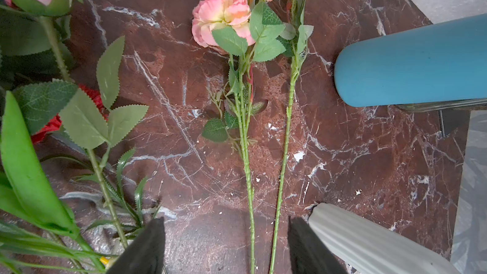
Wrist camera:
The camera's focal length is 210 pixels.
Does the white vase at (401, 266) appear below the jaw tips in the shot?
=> Yes
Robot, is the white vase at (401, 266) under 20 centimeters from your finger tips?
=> No
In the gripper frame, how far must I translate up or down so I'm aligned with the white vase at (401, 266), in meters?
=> Down: 0.143 meters
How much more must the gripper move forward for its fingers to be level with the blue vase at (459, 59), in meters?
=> 0.151 meters
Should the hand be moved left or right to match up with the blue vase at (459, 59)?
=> Right
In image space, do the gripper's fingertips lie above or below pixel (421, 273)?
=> Above
